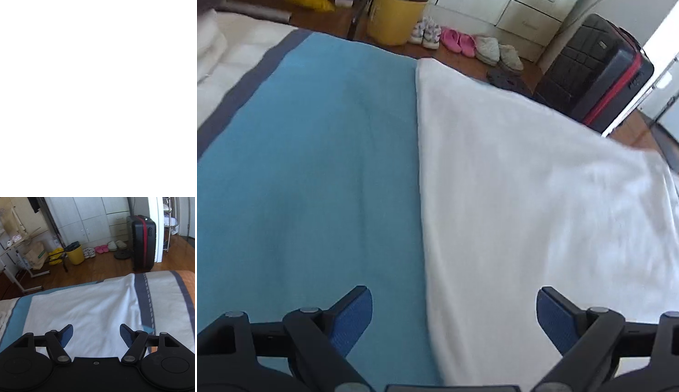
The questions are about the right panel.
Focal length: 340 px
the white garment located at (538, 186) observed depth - 372 mm
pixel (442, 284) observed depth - 246 mm
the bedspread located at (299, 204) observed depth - 264 mm
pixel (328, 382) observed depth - 61 mm
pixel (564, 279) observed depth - 299 mm
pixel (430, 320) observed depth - 231 mm
